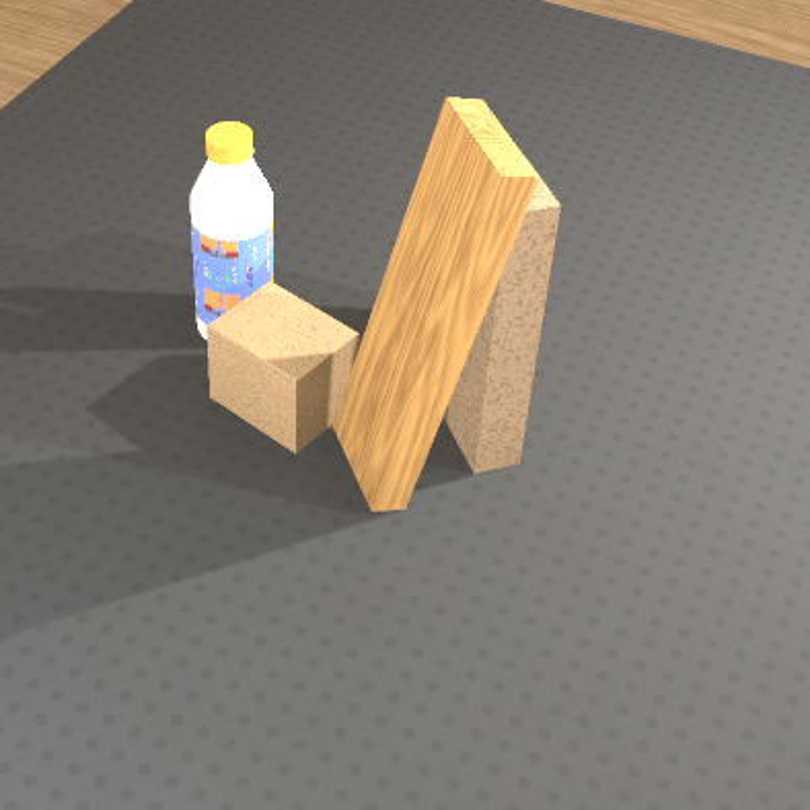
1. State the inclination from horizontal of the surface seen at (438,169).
76°.
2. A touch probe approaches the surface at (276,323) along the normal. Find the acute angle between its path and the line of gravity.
0°.
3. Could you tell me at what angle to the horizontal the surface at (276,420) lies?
90°.
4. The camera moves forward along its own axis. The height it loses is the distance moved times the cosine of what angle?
45°.
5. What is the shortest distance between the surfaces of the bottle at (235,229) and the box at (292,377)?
0.5 inches.
